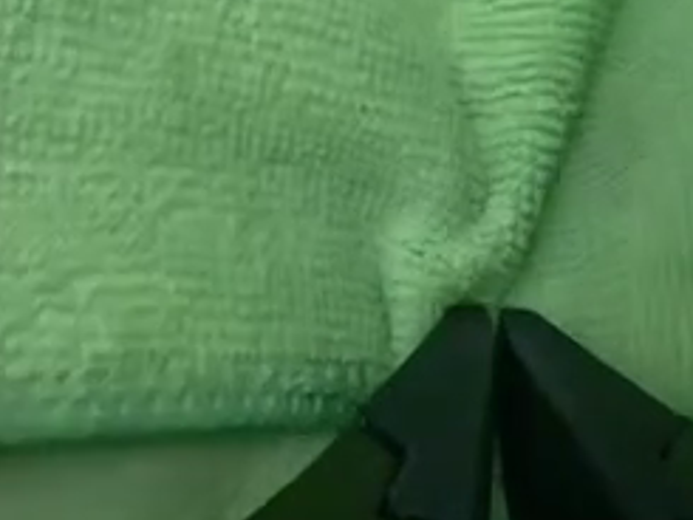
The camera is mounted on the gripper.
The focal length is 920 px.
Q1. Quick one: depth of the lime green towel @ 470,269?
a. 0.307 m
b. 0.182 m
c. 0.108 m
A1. c.

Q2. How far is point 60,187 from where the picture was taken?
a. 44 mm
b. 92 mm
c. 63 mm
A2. b.

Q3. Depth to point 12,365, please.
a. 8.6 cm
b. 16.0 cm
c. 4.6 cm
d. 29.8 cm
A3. a.

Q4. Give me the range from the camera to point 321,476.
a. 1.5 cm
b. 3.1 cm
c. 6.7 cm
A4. c.

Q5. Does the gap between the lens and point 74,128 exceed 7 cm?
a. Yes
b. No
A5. a.

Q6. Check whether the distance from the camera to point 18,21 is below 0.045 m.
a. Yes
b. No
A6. b.

